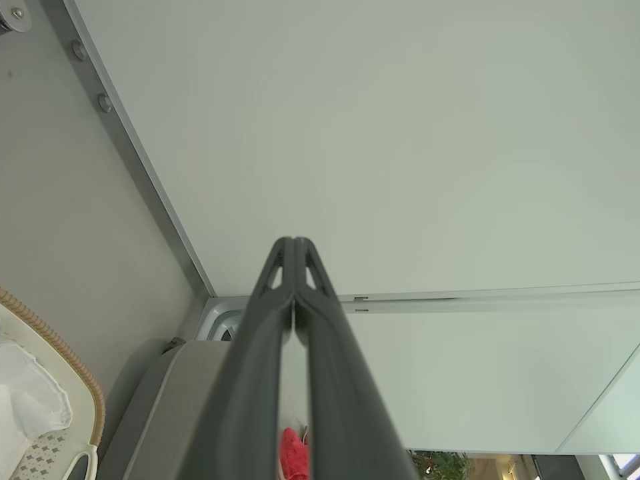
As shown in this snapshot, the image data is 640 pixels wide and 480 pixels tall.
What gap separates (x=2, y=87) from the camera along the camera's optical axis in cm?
39.6

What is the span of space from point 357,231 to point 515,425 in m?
0.951

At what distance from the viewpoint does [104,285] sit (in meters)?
0.572

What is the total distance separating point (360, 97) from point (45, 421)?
65.0 centimetres

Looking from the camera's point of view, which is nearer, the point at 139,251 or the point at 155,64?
the point at 155,64

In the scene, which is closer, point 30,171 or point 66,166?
point 30,171

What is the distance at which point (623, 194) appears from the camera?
60.2 centimetres

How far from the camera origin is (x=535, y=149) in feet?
1.851

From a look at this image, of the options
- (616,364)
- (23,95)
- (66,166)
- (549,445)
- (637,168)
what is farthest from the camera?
(549,445)

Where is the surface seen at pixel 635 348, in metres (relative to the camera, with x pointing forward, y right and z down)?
(0.851, 0.778, 0.268)

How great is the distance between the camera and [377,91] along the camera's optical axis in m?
0.523

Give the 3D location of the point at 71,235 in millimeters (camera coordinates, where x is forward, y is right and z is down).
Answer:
(505, -425, -8)

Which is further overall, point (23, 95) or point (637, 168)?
point (637, 168)

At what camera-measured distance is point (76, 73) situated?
524 millimetres

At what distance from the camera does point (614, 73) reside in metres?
0.482

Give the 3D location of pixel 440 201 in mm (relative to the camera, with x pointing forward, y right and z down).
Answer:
(645, 228, -74)

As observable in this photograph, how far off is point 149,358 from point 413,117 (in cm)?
72.1

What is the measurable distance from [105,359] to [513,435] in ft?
4.285

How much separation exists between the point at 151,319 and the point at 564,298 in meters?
0.921

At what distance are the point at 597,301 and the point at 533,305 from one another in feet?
0.401

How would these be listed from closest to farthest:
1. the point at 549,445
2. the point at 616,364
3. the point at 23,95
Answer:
1. the point at 23,95
2. the point at 616,364
3. the point at 549,445

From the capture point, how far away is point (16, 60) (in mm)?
415

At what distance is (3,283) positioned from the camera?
0.394m
